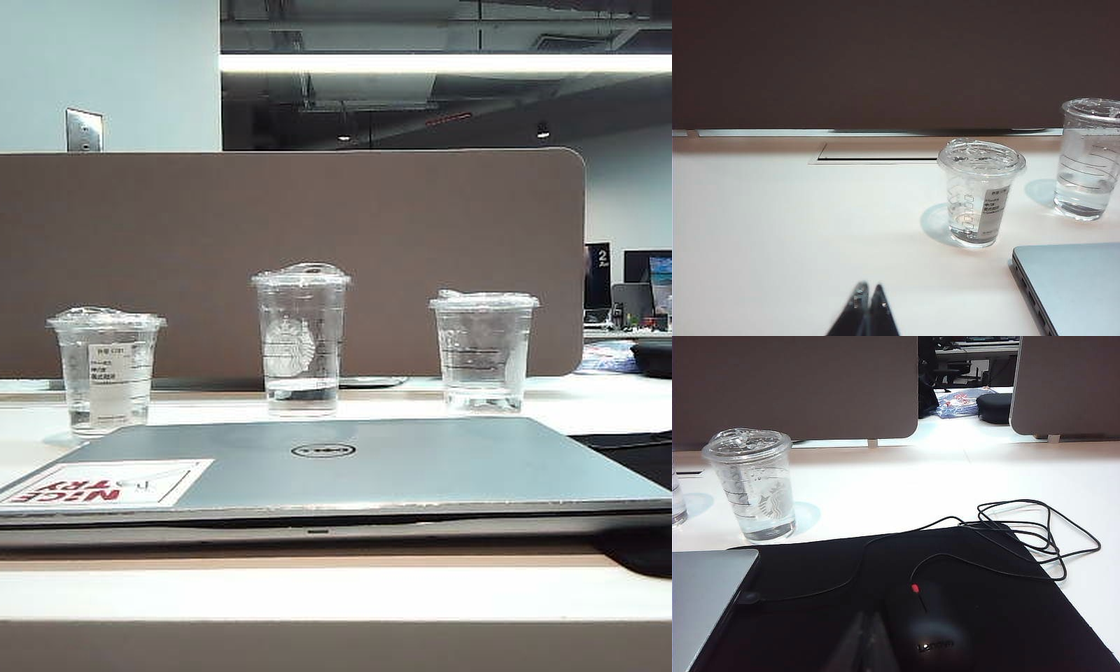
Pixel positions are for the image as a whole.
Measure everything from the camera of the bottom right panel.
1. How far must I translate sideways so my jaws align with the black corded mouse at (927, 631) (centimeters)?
Right 2.8 centimeters.
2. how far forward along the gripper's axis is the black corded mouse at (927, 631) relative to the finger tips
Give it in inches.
Approx. 3.7 inches.
